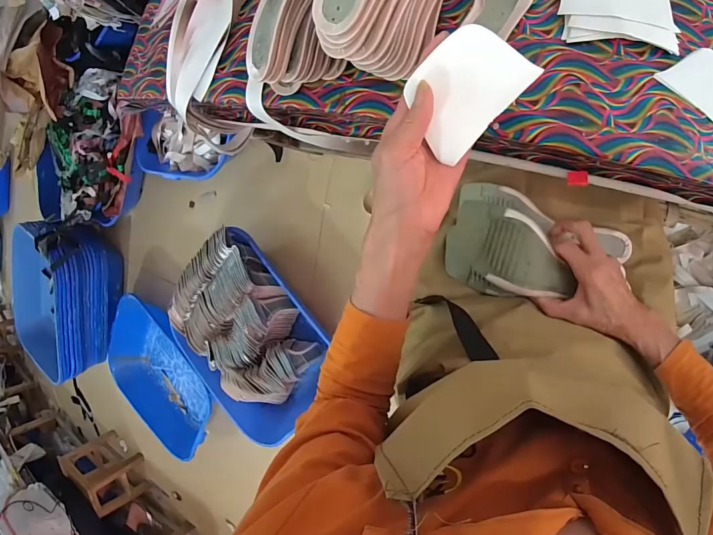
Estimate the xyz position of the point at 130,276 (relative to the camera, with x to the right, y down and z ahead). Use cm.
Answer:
(-108.2, 6.4, 172.8)

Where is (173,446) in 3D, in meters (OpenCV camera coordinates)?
(-0.822, 0.755, 1.514)

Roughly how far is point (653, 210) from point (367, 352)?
405 millimetres

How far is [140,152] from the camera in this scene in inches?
54.26

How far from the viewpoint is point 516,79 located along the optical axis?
0.28 m

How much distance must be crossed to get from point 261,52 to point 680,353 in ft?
1.74

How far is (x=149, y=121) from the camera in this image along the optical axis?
4.377ft

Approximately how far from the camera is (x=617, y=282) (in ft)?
1.21

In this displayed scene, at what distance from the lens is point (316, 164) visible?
3.837 ft

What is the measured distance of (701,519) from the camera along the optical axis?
0.14m

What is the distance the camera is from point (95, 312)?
1565mm

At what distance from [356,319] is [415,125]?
0.18 meters

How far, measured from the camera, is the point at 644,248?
42.2 centimetres

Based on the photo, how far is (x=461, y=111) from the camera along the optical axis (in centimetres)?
29.8

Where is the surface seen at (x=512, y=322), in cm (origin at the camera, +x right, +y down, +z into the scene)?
(16.4, 6.1, 41.3)

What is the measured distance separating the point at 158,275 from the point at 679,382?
5.800 feet

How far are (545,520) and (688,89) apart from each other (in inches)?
15.96

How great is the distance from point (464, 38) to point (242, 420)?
4.244 ft
